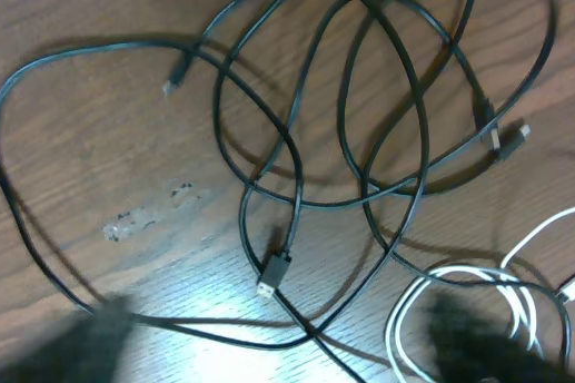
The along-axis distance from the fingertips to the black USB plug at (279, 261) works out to six inches.
